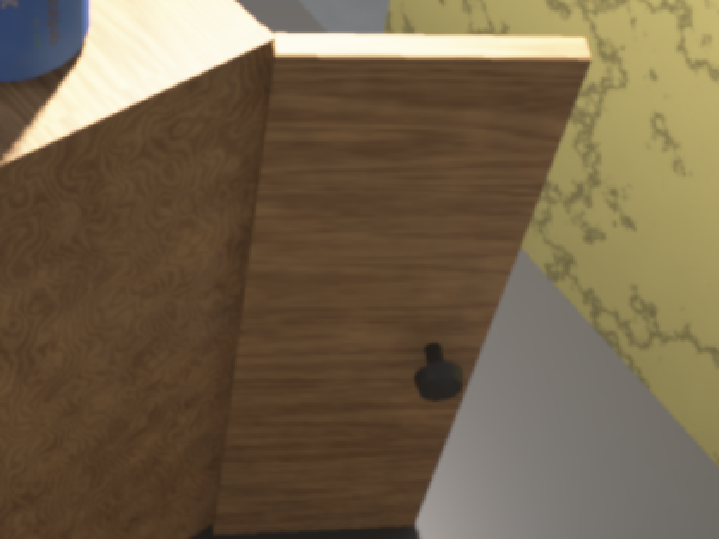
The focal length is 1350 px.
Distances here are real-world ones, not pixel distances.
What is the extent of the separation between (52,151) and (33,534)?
0.293m

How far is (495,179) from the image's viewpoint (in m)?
0.648

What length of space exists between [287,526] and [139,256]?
34.0 cm

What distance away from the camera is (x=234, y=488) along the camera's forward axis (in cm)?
85.0

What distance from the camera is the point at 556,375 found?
102.7cm

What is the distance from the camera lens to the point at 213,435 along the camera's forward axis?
80.7 centimetres

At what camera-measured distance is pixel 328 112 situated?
59.7 cm

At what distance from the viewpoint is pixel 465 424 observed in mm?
986

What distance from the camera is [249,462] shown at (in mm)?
828

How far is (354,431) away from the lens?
2.672ft

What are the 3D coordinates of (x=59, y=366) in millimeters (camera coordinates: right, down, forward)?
(-143, 46, 633)

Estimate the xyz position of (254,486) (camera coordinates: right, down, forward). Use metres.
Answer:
(-0.067, 0.138, 0.852)

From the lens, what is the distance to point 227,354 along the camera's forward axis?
74.5 centimetres

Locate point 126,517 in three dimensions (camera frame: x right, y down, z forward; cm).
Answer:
(-14.1, 15.0, 80.2)
